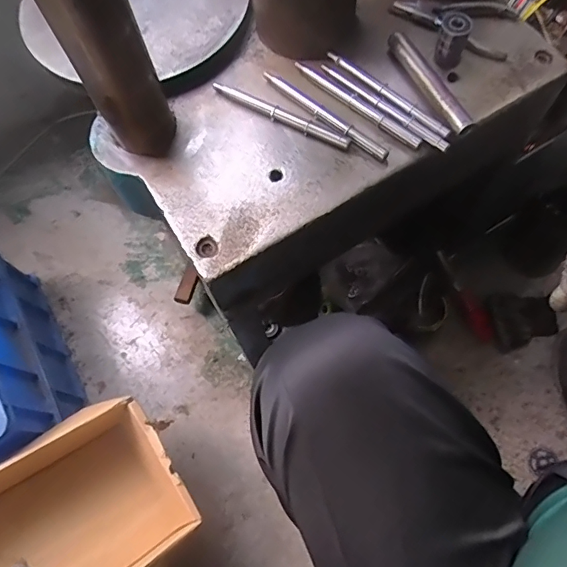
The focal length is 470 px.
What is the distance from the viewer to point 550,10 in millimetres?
638

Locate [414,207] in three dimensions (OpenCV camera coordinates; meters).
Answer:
(0.242, -0.140, 0.865)

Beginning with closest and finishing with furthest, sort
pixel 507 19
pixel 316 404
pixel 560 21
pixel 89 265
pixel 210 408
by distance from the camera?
pixel 316 404, pixel 507 19, pixel 560 21, pixel 210 408, pixel 89 265

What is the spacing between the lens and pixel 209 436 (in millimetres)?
801

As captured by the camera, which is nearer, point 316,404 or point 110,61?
point 316,404

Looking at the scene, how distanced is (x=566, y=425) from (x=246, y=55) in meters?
0.758

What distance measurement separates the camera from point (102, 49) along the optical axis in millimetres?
374

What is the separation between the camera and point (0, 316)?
0.706 m

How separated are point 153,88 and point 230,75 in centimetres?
11.4

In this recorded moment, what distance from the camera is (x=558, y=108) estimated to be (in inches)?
25.87

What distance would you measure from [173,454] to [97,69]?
0.621 meters

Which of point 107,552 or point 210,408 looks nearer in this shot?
point 107,552

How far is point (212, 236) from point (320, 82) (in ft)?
0.682

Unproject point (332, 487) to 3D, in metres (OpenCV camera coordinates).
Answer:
(0.036, 0.149, 0.343)

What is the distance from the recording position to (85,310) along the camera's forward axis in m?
0.899

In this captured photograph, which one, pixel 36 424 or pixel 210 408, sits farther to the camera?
pixel 210 408

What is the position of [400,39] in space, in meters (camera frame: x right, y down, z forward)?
(0.126, -0.262, 0.502)

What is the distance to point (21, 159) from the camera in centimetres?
105.2

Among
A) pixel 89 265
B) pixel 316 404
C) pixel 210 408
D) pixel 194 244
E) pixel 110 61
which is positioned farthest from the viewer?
pixel 89 265

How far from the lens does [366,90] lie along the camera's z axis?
1.617ft

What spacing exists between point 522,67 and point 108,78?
0.420 m

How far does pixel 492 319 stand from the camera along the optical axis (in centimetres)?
83.3

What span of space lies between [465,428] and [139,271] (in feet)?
2.332
